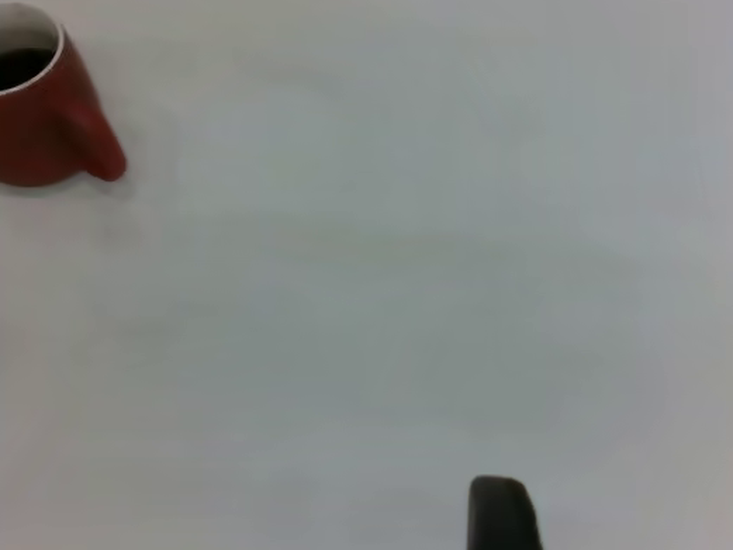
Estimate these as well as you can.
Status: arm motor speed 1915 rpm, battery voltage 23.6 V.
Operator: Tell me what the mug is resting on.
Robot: A plain, pale surface
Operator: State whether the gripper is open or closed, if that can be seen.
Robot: It can't be determined, because only one dark tip that may be part of the gripper is visible at the bottom edge.
Operator: Work out how far the red cup seen at [14, 117] is from the camera's viewpoint.
Robot: 52.5 cm.
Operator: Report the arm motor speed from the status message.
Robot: 1915 rpm
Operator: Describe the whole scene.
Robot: A plain, pale surface fills most of the view. A red mug with a light interior and dark contents is partly cut off at the upper left, and a dark, rounded tip pokes in at the bottom edge.
